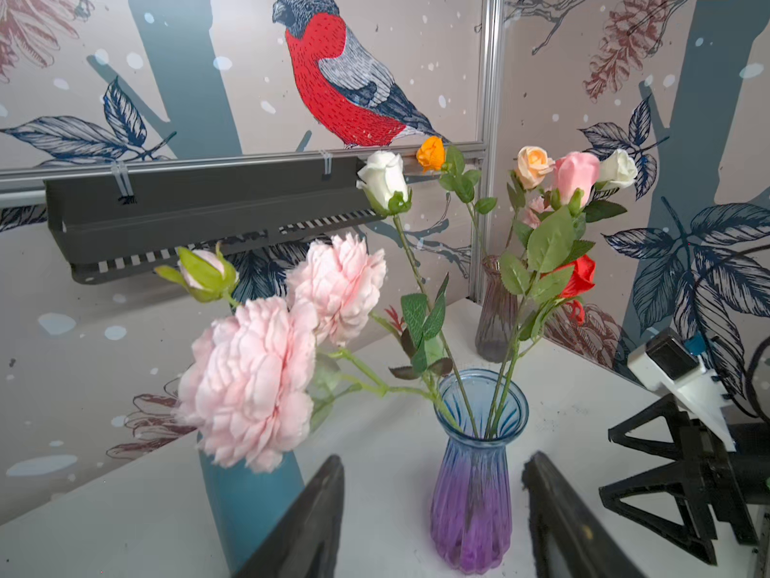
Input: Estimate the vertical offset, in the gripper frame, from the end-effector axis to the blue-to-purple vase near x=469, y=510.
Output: 29.0 centimeters down
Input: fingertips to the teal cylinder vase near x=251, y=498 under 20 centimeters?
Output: no
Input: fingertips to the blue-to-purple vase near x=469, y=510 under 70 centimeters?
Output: yes
